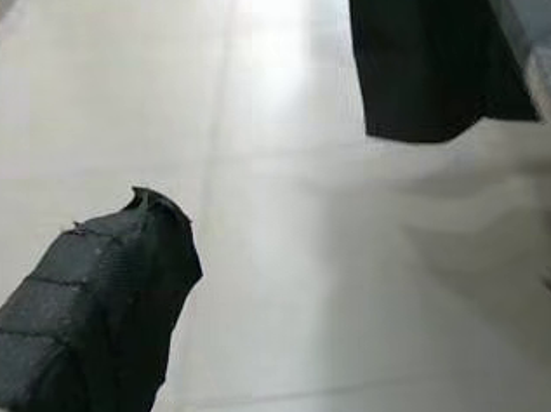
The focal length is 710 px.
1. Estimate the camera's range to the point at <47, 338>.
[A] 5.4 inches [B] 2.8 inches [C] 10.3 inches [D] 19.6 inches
B
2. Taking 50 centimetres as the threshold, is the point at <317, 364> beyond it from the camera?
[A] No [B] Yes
B
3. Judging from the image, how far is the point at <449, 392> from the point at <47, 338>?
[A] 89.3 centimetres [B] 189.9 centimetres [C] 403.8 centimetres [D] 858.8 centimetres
A
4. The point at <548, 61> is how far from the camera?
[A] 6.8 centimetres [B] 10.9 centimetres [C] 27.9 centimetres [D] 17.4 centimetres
C
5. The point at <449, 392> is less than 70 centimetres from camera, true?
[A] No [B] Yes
A
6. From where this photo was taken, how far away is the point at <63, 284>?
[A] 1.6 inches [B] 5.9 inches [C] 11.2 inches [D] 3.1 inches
D
